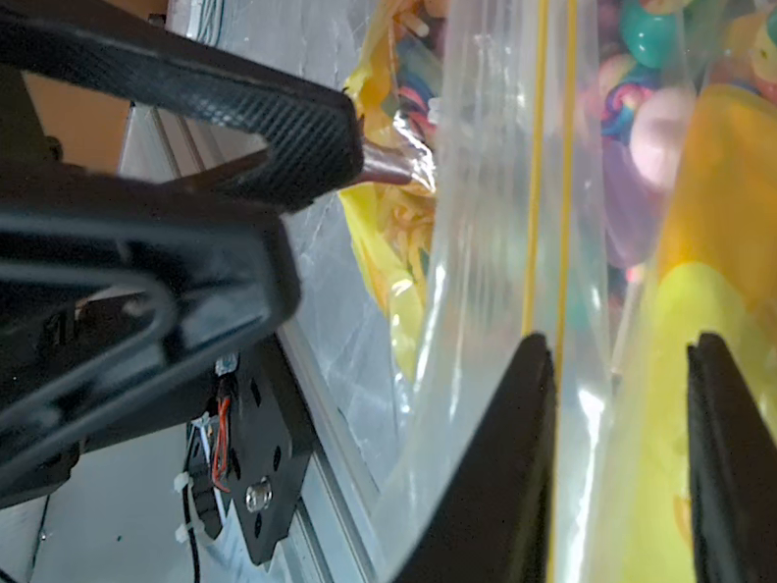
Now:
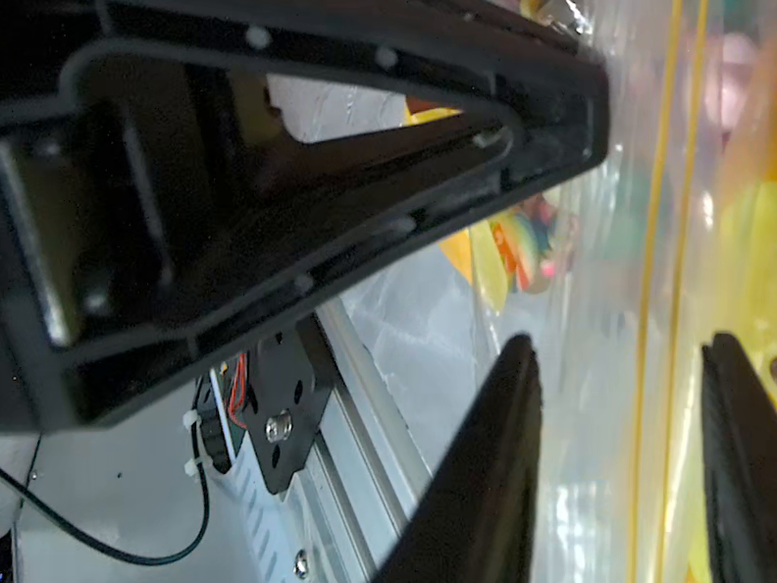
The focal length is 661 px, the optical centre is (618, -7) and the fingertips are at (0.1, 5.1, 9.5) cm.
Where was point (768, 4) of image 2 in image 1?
[687, 67]
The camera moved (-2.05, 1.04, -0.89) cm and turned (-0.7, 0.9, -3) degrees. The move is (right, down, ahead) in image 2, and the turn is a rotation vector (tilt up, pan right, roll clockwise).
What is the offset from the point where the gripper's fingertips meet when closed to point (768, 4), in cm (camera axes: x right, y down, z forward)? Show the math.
Same point in image 1: (687, 67)
Lens distortion: small
Corrected for the turn = (687, 67) rotated by (0.7, -0.9, 3) degrees = (673, 62)
Parallax in x = 673 - 768 = -95 px
Pixels from centre = 673 - 618 = 55 px
Depth = (focal length * move right - pixels from centre * move ahead) / parallax = (661 * (-2.05) - 55 * (-0.89)) / (-95) = (-1355.05 - (-48.95)) / (-95) = -1306.1 / (-95) = 13.7 cm
Right of the camera = (x - centre x) * depth / focal length = (768 - 618) * 13.7 / 661 = 3.1 cm
Down from the camera = (y - centre y) * depth / focal length = (4 - (-7)) * 13.7 / 661 = 0.2 cm
Offset = (right, down, depth) - fingertips = (3.1, 0.2, 13.7) - (0.1, 5.1, 9.5) = (3.0, -4.9, 4.2) cm
Is that point where the fingertips would close? no
